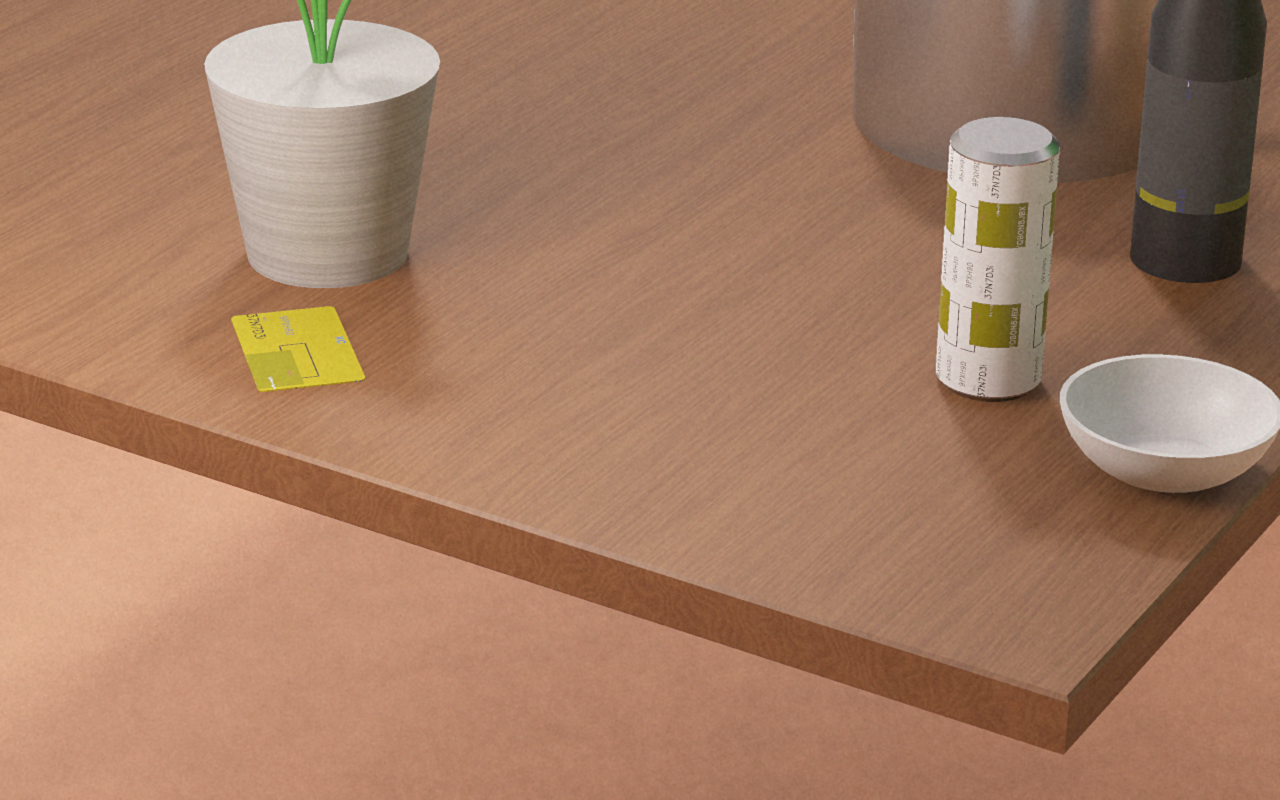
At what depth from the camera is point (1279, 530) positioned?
2869 millimetres

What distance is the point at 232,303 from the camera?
1.817 m

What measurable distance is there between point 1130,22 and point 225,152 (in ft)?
1.665

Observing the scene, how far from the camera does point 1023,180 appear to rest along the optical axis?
65.90 inches

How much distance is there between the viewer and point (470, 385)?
5.707 ft

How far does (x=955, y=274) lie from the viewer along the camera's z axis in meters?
1.708

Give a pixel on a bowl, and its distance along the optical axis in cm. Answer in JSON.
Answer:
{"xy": [1169, 420], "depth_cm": 170.0}

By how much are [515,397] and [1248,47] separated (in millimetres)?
423

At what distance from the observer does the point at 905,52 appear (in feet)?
6.454

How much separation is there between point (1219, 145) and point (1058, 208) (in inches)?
5.52

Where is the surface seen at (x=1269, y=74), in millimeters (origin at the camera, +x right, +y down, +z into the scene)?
(382, -198, 2121)

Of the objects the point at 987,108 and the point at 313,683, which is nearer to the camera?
the point at 987,108

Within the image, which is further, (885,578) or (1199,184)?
(1199,184)

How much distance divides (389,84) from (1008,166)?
0.334 metres

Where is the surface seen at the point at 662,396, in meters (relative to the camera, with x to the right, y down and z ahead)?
(0.011, -0.002, 1.732)

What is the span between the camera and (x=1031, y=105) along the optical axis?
76.68 inches

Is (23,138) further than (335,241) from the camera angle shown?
Yes

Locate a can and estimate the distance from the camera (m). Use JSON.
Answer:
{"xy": [996, 258], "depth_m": 1.692}

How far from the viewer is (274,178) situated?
1.799m
